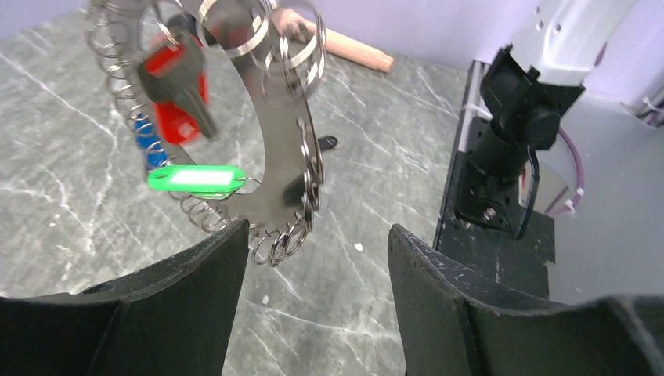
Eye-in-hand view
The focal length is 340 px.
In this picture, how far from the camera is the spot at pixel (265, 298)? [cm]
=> 30.5
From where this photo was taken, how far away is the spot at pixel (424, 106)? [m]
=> 0.524
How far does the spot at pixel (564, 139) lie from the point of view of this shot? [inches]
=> 19.6
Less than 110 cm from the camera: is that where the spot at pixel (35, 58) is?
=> yes
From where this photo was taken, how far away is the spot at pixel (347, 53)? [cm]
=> 57.5
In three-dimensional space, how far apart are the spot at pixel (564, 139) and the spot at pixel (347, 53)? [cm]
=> 36.4
